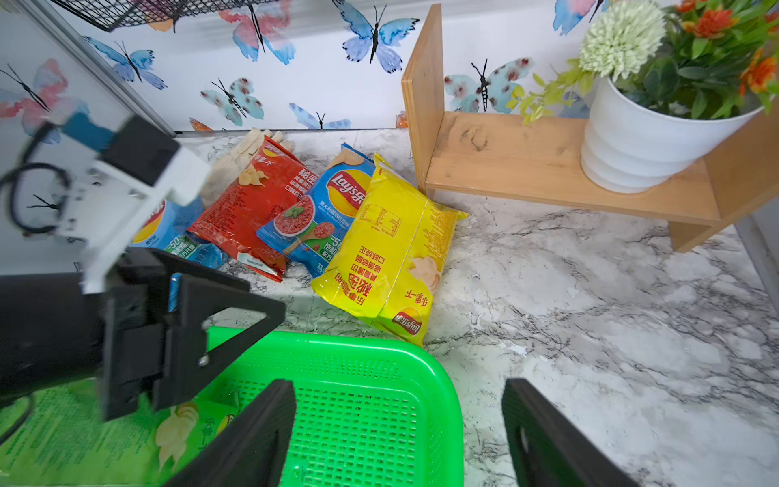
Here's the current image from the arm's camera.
If the gripper's fingertips can travel only 4 in, is the yellow bag near [379, 279] out of reach?
Answer: Yes
Starting from the green basket near [377, 432], which way in the image do you go to reach the yellow bag near [379, 279]: up or down?
Answer: Up
Hey, if someone wanted to slide the glossy blue snack bag near [306, 230] so it lines up with the gripper, would they push it right or left in the photo?
Answer: Right
Is the green basket near [377, 432] to the left or right of the gripper in the image?
Answer: Left
